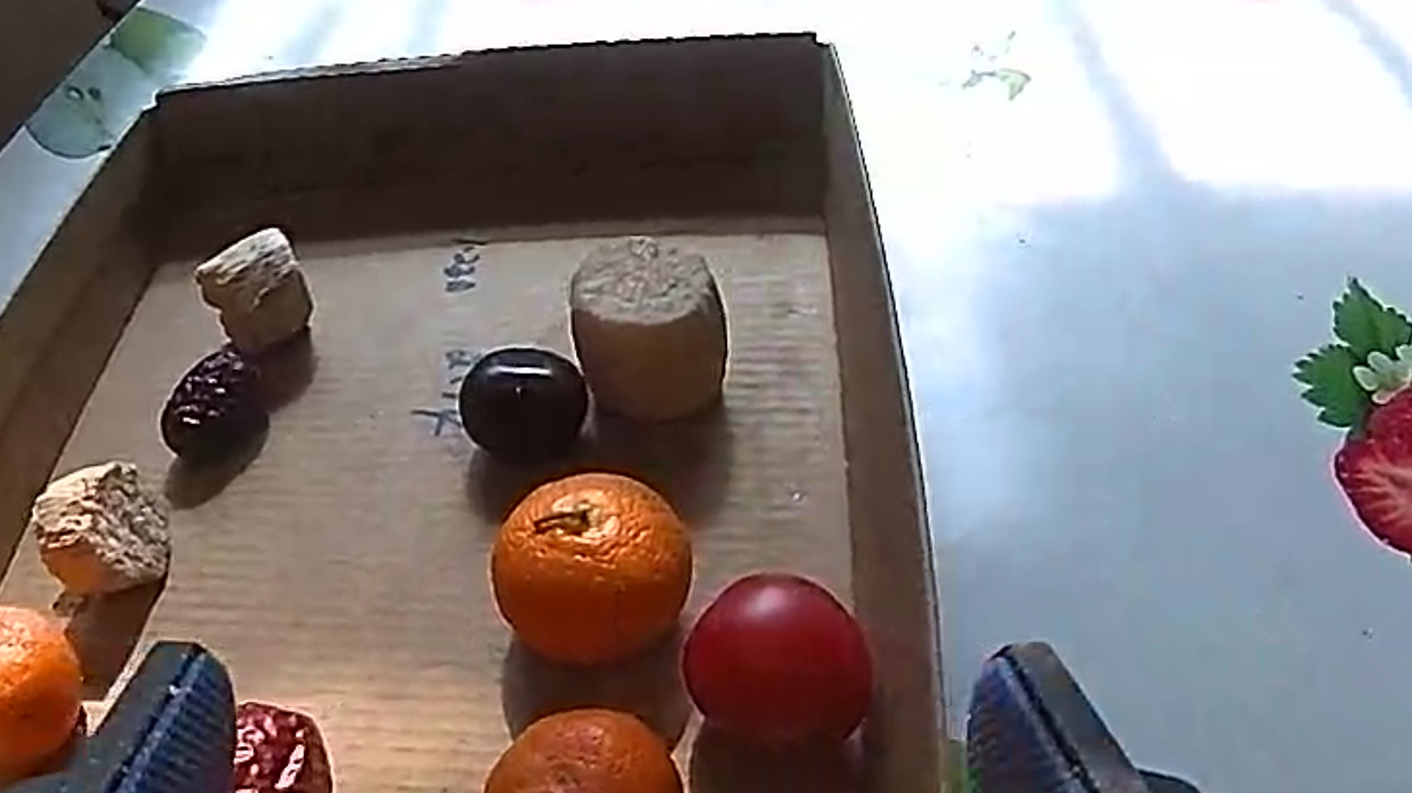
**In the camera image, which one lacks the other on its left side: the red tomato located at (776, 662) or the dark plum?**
The dark plum

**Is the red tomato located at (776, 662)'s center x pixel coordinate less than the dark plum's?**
No

